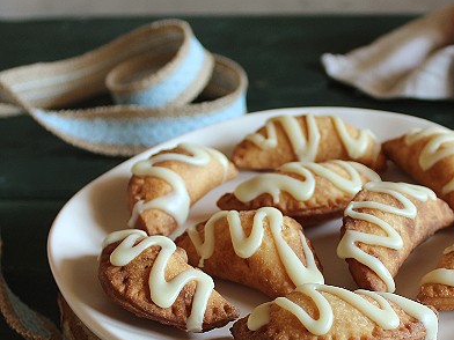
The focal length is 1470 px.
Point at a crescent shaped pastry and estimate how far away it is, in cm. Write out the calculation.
Pixel: (334, 326)
Edge pixels: (232, 333), (436, 322)
Size in the image = √((436 - 232)² + (333 - 322)²) = 204 px
Actual size ≈ 8.7 cm
Distance from the camera = focal length · actual size / size in the image = 1470 · 8.7 / 204 = 62.7 cm
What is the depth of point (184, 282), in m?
0.657
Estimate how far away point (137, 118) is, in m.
0.901
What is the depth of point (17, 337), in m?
0.718
